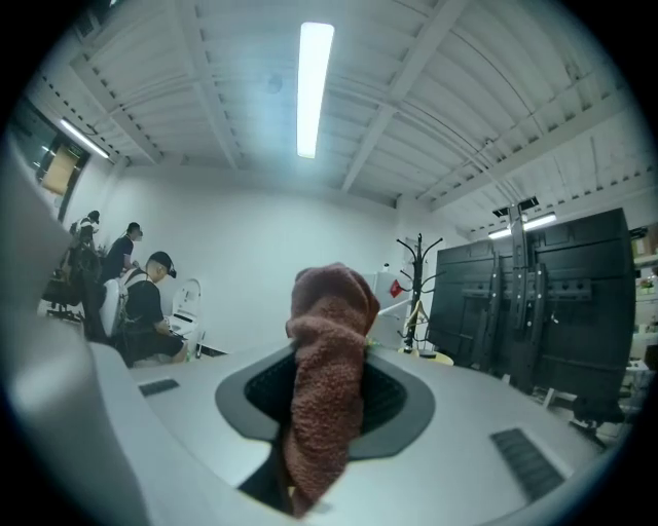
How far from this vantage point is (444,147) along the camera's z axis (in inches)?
48.53

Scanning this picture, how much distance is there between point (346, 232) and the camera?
6.956ft

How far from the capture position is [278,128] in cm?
145.2

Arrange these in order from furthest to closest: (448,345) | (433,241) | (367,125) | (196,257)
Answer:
(433,241), (196,257), (367,125), (448,345)

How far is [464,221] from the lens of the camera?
93.70 inches

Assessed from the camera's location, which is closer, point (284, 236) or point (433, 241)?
point (284, 236)

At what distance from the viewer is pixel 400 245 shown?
2094mm

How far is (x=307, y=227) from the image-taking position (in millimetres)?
2034

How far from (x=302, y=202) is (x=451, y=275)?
1.90 m

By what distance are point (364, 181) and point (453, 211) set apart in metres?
1.68

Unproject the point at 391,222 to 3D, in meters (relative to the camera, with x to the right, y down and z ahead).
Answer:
(0.987, -0.592, 2.276)

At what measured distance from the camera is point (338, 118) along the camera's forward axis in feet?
4.14

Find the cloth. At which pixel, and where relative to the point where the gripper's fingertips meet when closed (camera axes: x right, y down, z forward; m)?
(329,380), offset (0.008, 0.001, -0.047)

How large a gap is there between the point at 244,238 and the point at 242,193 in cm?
67.5

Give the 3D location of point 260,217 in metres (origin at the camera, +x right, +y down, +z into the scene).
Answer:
(-0.893, -0.577, 1.936)

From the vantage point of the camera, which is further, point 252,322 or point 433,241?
point 433,241

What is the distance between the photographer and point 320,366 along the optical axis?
63mm

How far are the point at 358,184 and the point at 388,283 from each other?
5.280 feet
